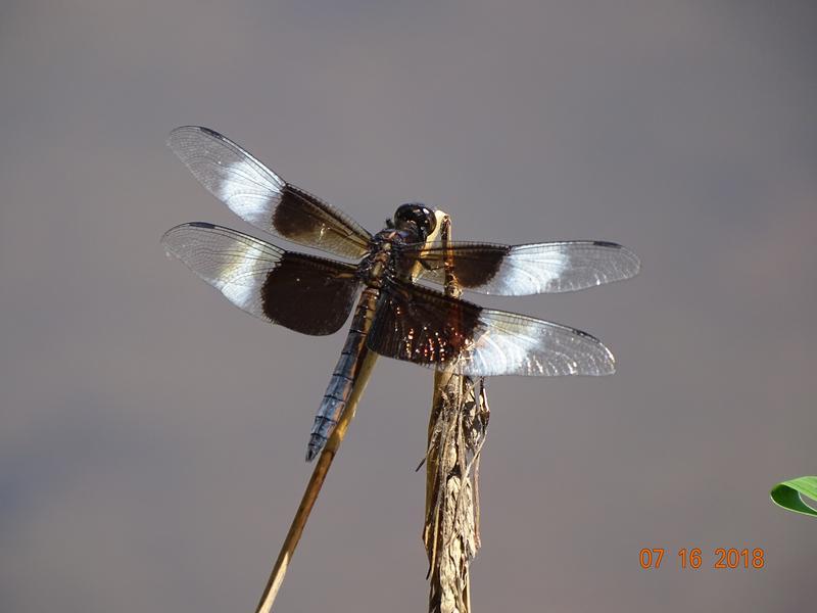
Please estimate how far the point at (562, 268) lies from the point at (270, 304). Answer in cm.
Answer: I get 5 cm.
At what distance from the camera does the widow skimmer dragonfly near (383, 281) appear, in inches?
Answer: 7 in.
